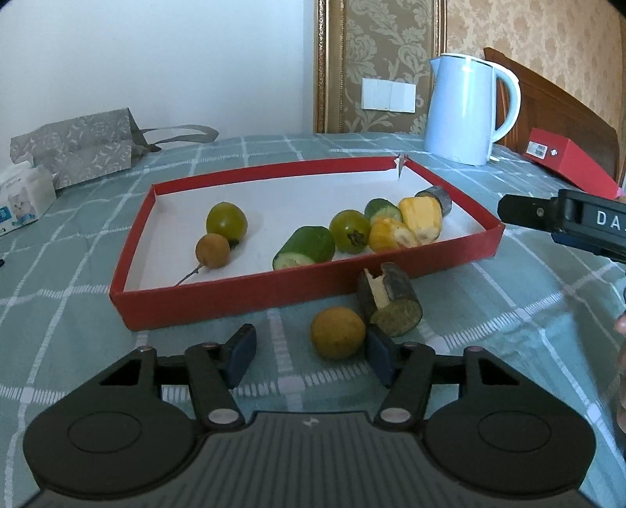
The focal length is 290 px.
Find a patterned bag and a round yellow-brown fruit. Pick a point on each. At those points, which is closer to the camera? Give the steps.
Patterned bag: at (81, 149), depth ≈ 38.4 cm
Round yellow-brown fruit: at (337, 330), depth ≈ 14.0 cm
Comparison: 14.0 < 38.4
Answer: round yellow-brown fruit
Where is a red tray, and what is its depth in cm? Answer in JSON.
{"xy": [144, 309], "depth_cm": 15.6}
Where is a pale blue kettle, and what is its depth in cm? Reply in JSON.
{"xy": [461, 133], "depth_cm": 48.9}
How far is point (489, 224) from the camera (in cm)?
24.2
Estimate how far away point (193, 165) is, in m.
0.45
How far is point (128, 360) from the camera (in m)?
0.08
